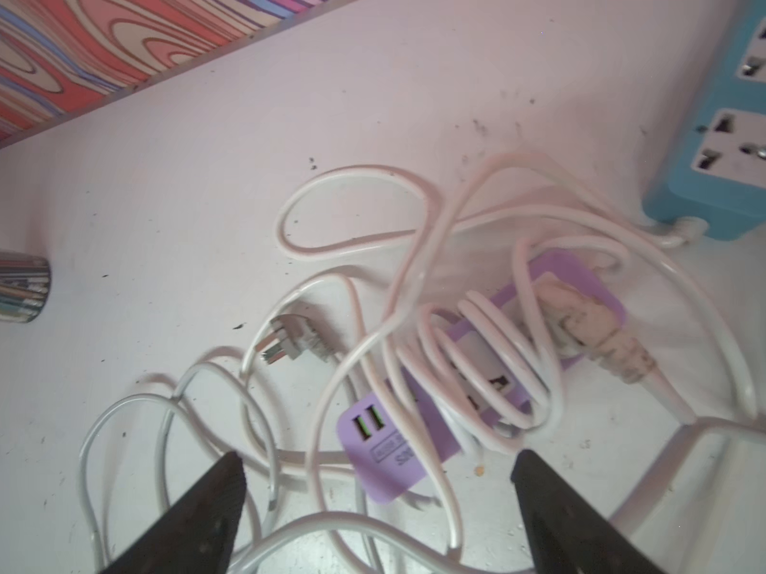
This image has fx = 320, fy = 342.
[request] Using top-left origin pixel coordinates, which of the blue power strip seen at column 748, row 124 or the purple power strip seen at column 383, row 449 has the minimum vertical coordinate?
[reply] the blue power strip
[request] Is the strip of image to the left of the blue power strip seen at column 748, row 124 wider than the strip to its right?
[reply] yes
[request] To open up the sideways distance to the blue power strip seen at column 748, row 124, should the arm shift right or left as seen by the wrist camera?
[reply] left
